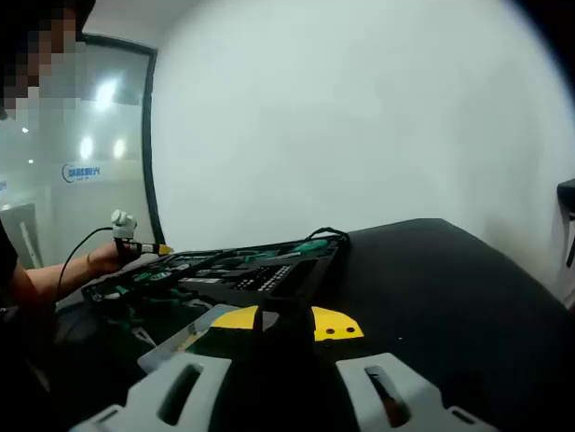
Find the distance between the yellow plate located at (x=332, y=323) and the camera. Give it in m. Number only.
0.090

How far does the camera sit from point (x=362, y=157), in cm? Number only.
50.2

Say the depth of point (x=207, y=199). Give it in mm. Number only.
769

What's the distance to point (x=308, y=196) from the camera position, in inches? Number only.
23.2

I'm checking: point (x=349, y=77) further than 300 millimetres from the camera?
yes

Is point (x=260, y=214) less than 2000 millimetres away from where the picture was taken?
yes

